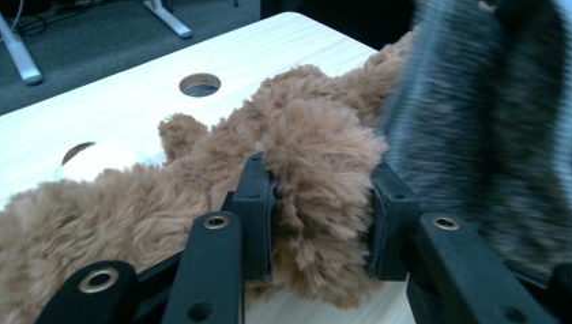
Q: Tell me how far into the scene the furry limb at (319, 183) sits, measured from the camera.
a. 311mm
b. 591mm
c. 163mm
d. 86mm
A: d. 86mm
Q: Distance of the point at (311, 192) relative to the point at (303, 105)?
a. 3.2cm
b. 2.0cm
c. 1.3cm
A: a. 3.2cm
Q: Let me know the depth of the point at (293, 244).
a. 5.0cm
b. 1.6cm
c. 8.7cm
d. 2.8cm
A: c. 8.7cm
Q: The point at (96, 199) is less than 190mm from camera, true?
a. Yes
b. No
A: a. Yes
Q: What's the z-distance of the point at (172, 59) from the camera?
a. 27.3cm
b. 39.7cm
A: b. 39.7cm
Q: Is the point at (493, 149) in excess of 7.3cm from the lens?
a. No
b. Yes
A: b. Yes
